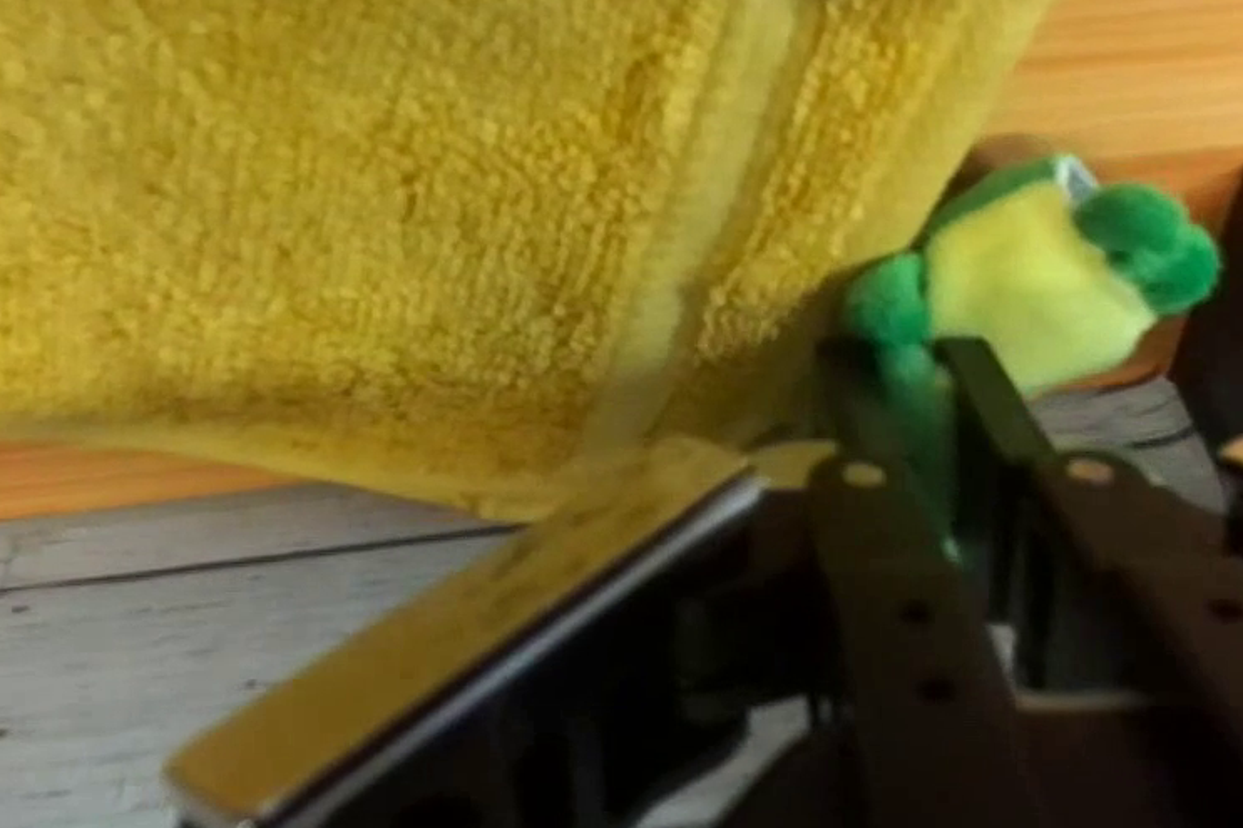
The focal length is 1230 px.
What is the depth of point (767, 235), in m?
0.156
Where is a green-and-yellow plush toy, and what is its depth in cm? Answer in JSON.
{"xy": [1051, 263], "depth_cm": 16.1}
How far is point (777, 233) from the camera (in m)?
0.156
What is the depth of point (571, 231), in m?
0.153
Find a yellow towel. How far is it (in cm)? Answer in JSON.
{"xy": [323, 67], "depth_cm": 13.5}
